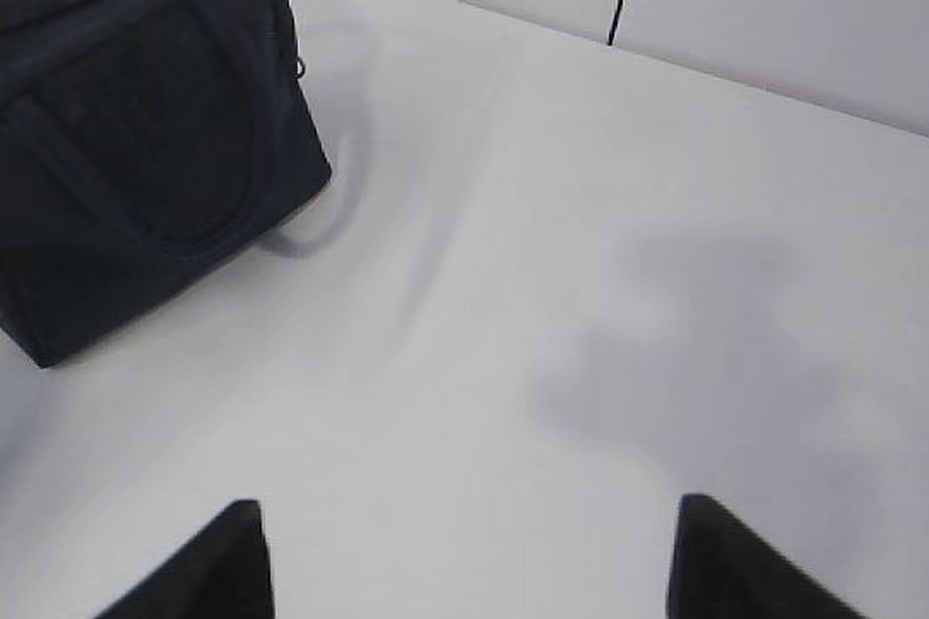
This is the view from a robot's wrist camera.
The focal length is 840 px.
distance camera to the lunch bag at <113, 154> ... 0.43 m
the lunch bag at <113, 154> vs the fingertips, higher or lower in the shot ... higher
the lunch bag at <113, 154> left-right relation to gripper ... left
